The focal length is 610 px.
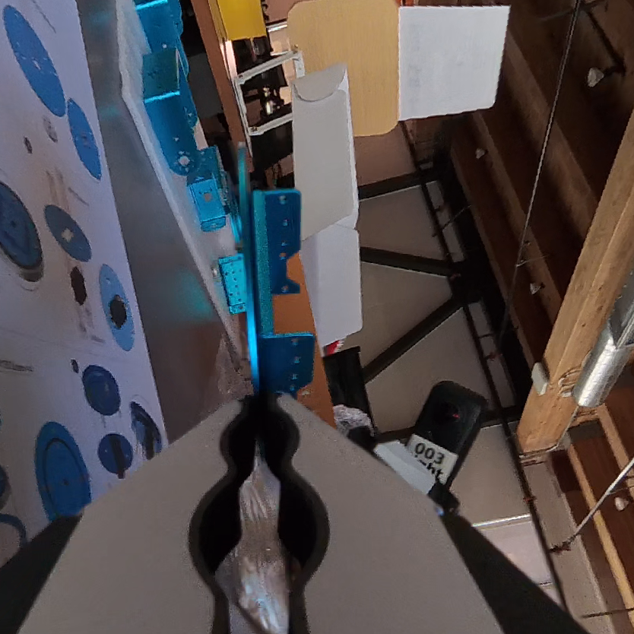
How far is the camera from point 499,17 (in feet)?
4.746

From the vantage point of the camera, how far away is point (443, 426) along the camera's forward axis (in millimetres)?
468

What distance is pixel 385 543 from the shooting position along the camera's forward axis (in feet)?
0.278

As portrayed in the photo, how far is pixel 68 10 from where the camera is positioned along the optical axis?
338 mm

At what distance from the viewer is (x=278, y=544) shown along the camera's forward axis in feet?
1.938

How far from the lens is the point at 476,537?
0.088 metres
